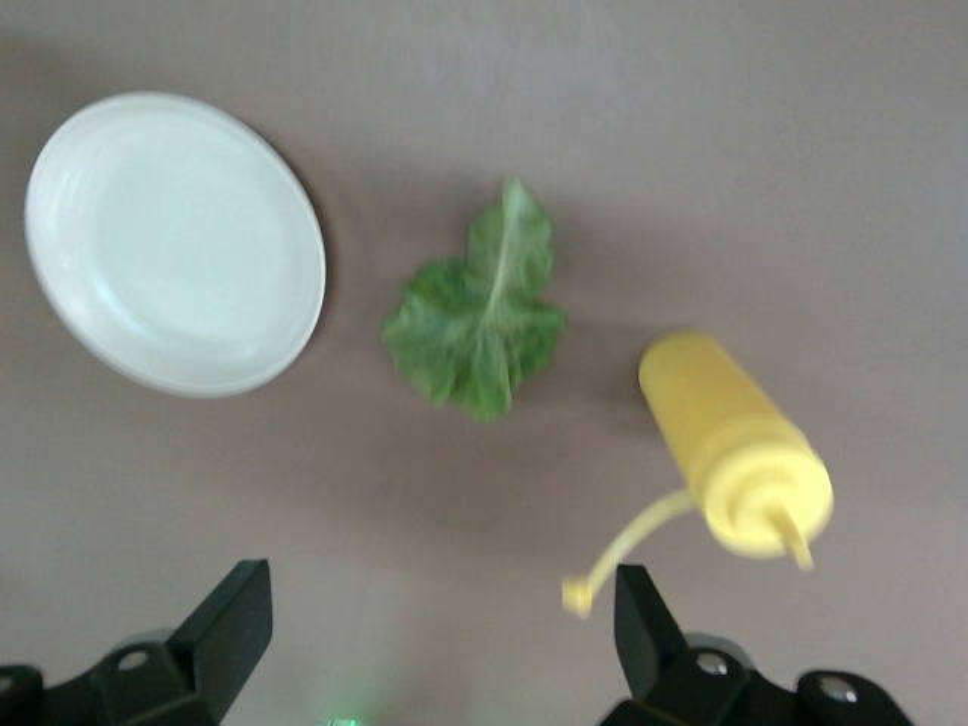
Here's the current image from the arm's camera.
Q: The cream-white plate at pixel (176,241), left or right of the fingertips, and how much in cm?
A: 20.4 centimetres to the left
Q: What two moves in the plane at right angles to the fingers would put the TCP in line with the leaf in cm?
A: 0.3 centimetres to the right / 5.4 centimetres up
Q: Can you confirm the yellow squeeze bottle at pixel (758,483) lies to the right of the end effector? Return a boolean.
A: True
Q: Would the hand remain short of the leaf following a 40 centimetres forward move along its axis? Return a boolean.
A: False
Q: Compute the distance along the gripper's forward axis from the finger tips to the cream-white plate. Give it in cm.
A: 25.8 centimetres
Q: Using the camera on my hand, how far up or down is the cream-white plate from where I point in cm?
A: 11.7 centimetres up
